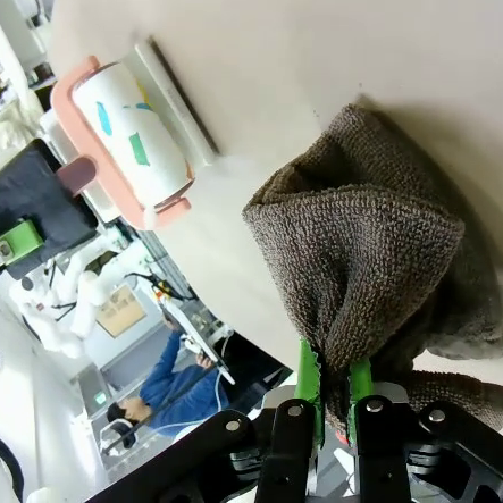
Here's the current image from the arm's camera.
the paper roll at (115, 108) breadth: 3.9 centimeters
